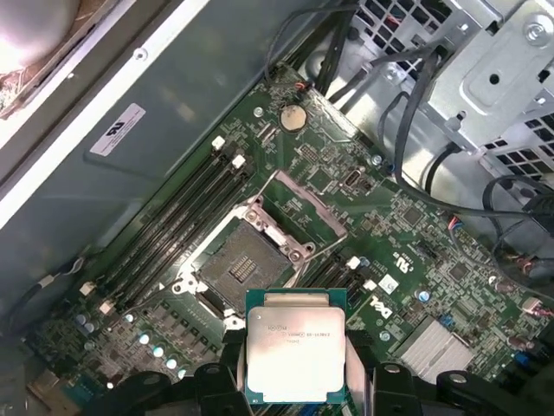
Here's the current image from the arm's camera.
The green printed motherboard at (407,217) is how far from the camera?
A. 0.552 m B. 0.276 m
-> B.
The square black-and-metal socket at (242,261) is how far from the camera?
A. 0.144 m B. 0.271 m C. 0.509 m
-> B.
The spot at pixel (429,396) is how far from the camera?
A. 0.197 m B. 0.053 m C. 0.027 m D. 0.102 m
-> D.
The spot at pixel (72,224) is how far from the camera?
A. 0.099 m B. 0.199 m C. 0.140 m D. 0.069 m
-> B.
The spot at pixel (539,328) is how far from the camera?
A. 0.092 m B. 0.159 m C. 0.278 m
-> C.
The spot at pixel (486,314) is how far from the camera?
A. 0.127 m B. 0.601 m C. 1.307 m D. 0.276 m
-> D.
